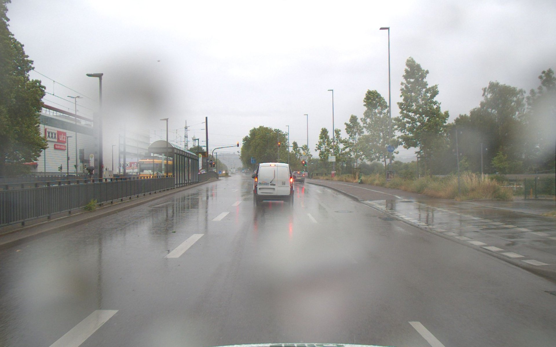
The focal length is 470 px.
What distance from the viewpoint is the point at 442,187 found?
24617 mm

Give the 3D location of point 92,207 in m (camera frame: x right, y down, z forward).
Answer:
(-6.10, 1.14, 15.03)

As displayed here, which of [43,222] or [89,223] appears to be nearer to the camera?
[43,222]

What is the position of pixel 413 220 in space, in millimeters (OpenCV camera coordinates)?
(3985, 1450, 14215)

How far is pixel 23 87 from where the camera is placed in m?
52.7

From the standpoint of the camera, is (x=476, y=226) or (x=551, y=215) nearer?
(x=476, y=226)

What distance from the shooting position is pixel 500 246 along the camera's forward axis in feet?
30.9

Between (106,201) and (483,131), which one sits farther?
(483,131)

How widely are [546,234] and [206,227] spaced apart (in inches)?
327

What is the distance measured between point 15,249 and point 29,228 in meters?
2.25

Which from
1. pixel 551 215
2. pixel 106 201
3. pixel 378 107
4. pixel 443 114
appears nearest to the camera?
pixel 551 215

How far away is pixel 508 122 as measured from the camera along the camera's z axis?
71.1m

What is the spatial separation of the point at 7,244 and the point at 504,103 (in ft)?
256

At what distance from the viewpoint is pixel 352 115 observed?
189 ft

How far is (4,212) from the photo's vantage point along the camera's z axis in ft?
32.3

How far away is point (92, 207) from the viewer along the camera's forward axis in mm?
15022

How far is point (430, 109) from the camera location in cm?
3042

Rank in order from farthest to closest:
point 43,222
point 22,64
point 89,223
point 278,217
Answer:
point 22,64, point 278,217, point 89,223, point 43,222

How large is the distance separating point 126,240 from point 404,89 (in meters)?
25.6

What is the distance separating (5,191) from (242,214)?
7970 mm

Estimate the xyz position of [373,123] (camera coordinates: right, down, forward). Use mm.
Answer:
(8852, -4361, 45628)

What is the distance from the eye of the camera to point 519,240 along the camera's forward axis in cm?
1004

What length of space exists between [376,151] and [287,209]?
2500 cm
